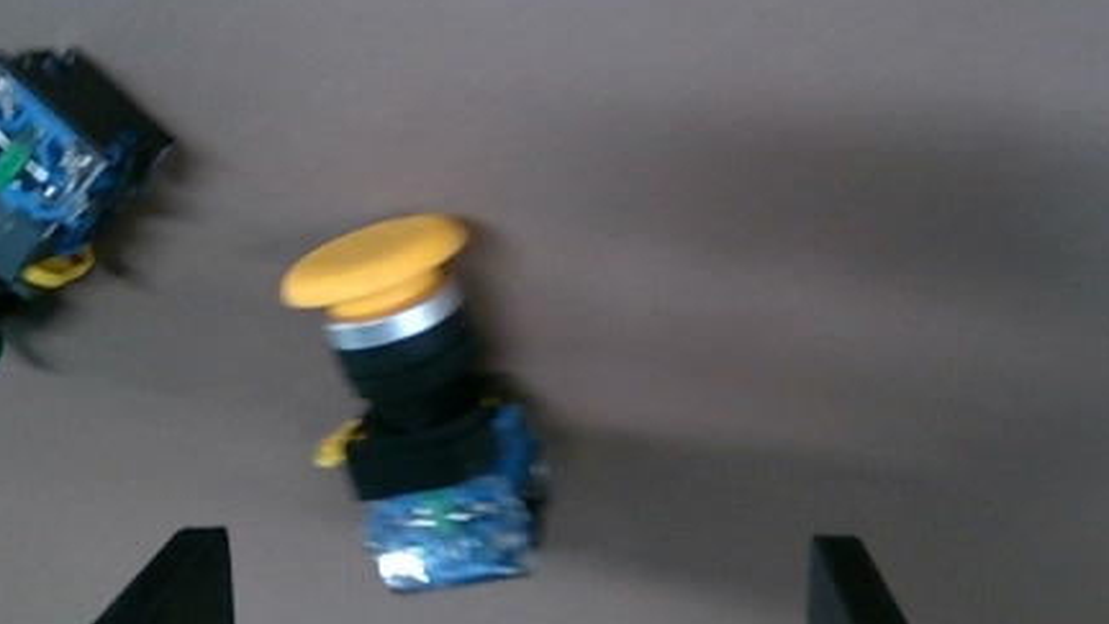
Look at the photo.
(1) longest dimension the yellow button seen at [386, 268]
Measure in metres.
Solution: 0.039m
